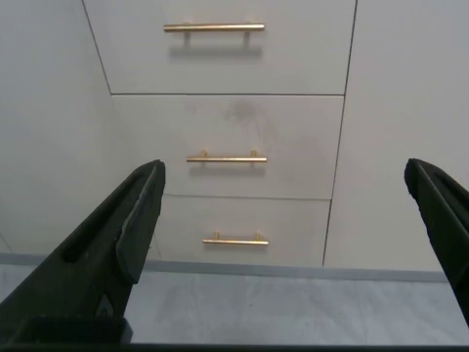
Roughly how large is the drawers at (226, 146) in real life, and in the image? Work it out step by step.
Real size ~ 38.2 cm
Endpoints: (136, 145), (334, 148)
Size in the image = sqrt((334 - 136)**2 + (148 - 145)**2) = 198 px
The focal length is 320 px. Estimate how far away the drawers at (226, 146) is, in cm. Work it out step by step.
Depth = focal length * real size / size in the image = 320 * 38.2 / 198 = 61.7 cm
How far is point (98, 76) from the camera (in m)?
0.544
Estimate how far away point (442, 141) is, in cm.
57.8
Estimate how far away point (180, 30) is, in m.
0.479
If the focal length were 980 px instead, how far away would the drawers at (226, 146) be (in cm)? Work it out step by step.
Depth = focal length * real size / size in the image = 980 * 38.2 / 198 = 189.1 cm
